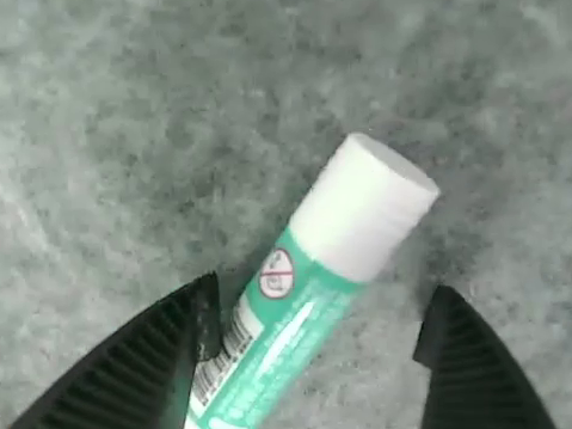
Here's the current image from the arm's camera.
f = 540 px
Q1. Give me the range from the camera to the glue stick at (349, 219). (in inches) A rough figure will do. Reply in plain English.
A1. The glue stick at (349, 219) has a depth from the camera of 4 in.

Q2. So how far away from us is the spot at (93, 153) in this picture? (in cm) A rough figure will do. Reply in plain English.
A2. The spot at (93, 153) has a depth from the camera of 12 cm.

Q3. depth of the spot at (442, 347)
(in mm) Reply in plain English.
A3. The spot at (442, 347) is at a depth of 102 mm.

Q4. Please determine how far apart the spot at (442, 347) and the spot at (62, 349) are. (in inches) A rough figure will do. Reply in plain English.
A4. In the real scene, the spot at (442, 347) and the spot at (62, 349) are separated by 4 in, point to point.

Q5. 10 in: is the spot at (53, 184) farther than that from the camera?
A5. No.

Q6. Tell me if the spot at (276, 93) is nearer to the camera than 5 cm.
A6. No.

